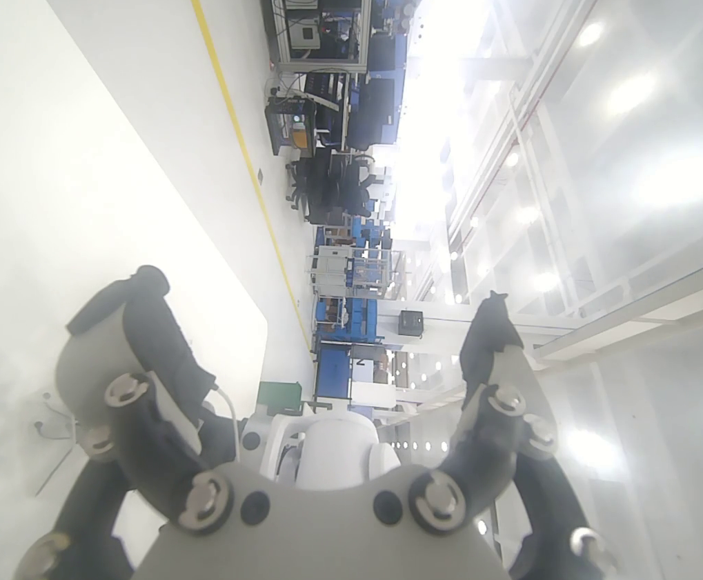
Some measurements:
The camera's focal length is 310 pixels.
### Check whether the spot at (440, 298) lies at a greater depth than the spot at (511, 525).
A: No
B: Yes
B

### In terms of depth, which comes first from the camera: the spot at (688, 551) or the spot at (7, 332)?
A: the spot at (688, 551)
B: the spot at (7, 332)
B

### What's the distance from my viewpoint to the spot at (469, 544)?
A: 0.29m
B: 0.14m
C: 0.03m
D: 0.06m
D

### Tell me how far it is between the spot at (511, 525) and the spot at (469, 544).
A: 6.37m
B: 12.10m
A

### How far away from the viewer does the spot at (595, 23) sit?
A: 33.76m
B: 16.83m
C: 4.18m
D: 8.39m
C

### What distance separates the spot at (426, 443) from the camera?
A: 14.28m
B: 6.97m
B

